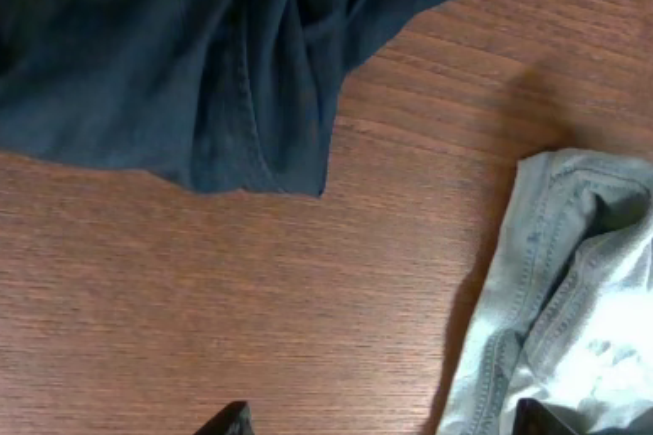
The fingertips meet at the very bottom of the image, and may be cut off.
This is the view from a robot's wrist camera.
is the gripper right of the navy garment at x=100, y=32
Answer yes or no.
Yes.
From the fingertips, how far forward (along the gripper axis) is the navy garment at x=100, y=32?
4.9 cm.
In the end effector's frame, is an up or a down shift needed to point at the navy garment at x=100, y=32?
Up.
